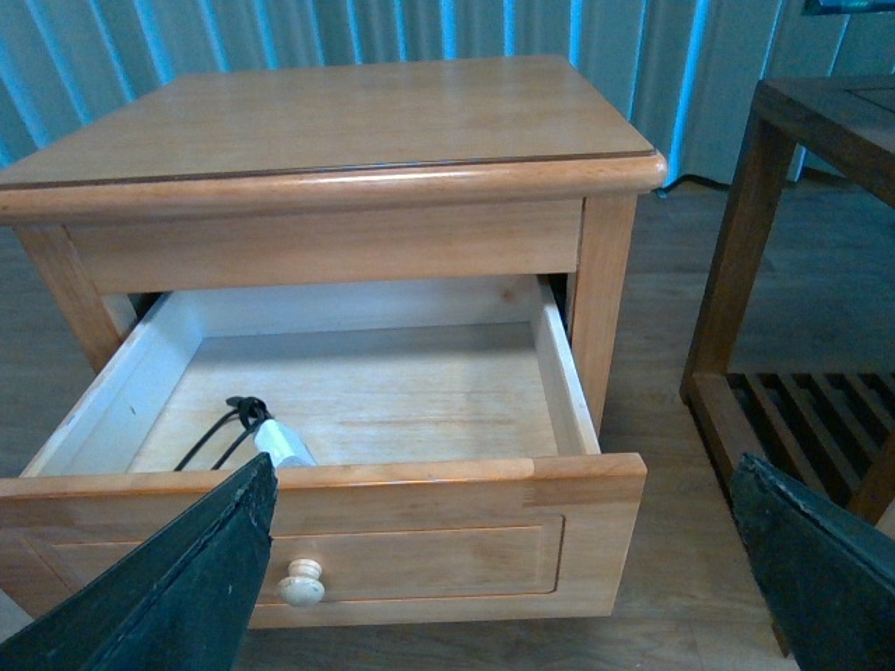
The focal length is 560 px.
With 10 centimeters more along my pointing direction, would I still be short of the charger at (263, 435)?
yes

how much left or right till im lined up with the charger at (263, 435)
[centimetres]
Should be 14.2 centimeters left.

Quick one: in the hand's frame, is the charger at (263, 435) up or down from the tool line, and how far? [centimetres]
Move the gripper 19.0 centimeters down.

